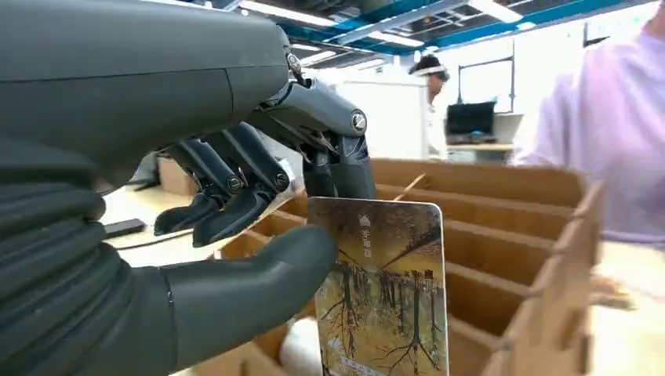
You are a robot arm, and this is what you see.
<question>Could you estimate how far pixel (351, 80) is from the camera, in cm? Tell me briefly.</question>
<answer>I'd say 50.2 centimeters.</answer>
